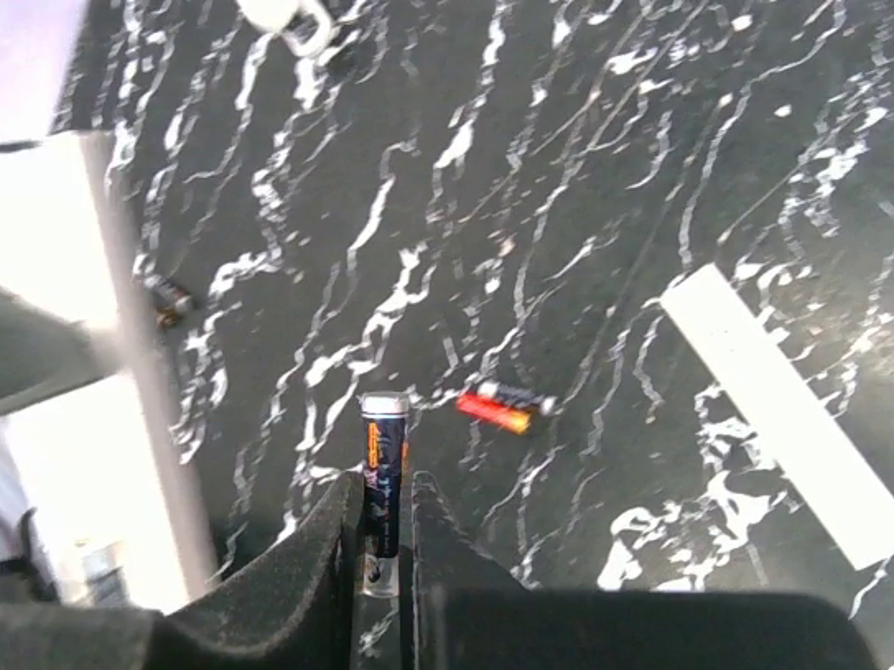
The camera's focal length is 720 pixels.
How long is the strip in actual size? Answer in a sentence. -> It's about 15.2cm long.
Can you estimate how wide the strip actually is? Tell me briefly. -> Best guess: 2.9cm.
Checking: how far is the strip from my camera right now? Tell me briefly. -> Roughly 31.0cm from the viewpoint.
